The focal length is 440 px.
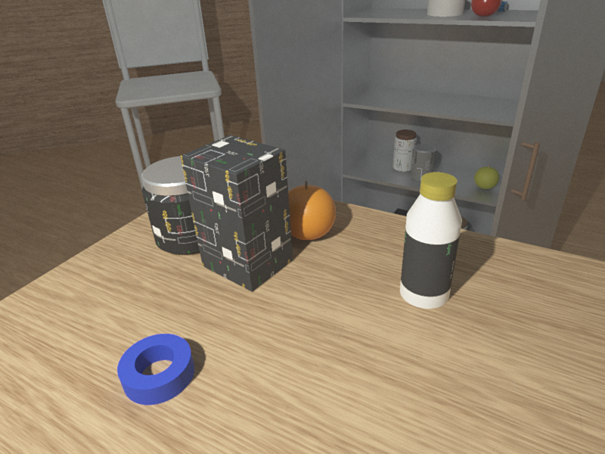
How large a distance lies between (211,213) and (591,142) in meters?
2.606

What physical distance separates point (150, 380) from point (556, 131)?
1062mm

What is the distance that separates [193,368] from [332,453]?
0.450ft

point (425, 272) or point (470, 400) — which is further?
point (425, 272)

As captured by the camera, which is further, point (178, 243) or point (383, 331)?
point (178, 243)

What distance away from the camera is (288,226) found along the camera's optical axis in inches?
18.91

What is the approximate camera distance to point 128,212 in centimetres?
197.5

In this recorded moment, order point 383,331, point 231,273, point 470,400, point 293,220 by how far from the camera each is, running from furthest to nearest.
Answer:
point 293,220
point 231,273
point 383,331
point 470,400

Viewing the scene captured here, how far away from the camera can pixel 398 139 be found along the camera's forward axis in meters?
1.533

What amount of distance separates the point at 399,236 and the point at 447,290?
12.6cm

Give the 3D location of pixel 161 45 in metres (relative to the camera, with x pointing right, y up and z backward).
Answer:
(-0.670, 0.864, -2.111)

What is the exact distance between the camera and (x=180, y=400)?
1.166 feet

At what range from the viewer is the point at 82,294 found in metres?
0.474

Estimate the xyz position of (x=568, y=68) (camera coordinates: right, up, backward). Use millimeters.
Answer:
(573, 341, -958)

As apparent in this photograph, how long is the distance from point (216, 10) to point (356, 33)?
1.456m

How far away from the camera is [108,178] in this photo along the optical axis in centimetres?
229.2

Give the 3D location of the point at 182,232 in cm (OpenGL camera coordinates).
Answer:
(-13.6, -0.6, -50.4)

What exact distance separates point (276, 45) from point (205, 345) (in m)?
0.974

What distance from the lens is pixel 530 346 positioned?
0.386 metres

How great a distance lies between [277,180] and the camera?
0.442 metres

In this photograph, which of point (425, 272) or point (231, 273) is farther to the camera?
point (231, 273)

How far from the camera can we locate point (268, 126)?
4.125 ft

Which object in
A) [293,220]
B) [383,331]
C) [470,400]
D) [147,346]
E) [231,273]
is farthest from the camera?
[293,220]
